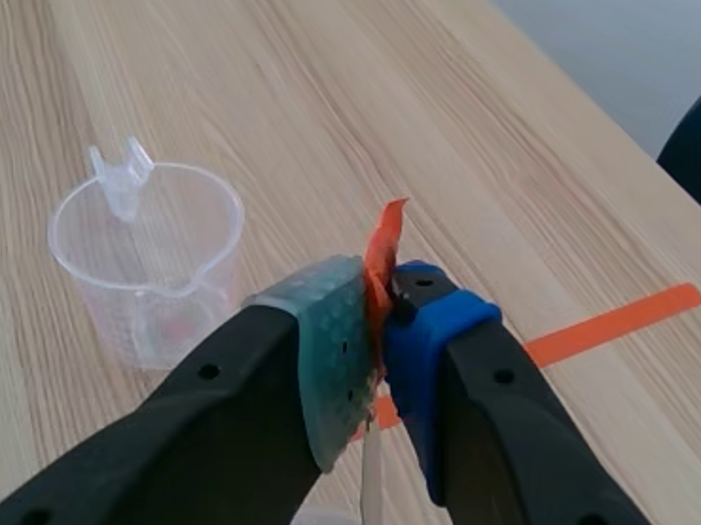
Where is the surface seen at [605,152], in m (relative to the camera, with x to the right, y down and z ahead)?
(0.206, -0.089, 0.581)

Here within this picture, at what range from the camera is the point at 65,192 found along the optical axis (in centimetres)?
53.2

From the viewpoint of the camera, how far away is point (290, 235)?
20.05 inches

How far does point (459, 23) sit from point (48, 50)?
36.0 centimetres

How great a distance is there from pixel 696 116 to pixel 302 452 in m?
0.624

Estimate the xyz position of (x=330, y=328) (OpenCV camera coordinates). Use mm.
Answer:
(-3, 10, 111)

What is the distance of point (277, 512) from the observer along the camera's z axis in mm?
100

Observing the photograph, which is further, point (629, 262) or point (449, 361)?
point (629, 262)

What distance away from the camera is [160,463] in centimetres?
7.5

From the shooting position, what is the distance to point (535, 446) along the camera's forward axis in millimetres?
74

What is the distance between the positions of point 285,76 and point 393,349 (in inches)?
21.57

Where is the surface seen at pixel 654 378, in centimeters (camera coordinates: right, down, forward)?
(18.6, 7.1, 43.4)

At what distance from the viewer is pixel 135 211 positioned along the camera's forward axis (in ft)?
1.437

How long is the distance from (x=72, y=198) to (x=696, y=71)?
89.9cm

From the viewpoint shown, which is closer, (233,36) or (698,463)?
(698,463)

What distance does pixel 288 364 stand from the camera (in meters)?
0.100

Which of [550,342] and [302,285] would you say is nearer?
[302,285]

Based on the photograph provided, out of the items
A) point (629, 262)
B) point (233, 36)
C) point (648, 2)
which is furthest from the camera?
point (648, 2)

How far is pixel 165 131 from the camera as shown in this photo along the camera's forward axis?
0.580 meters

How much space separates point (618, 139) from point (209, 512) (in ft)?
1.891

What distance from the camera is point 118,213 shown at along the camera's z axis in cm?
43.1

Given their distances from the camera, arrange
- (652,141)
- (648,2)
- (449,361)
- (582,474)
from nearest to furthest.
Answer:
(582,474) → (449,361) → (648,2) → (652,141)

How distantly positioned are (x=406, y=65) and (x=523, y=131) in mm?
127
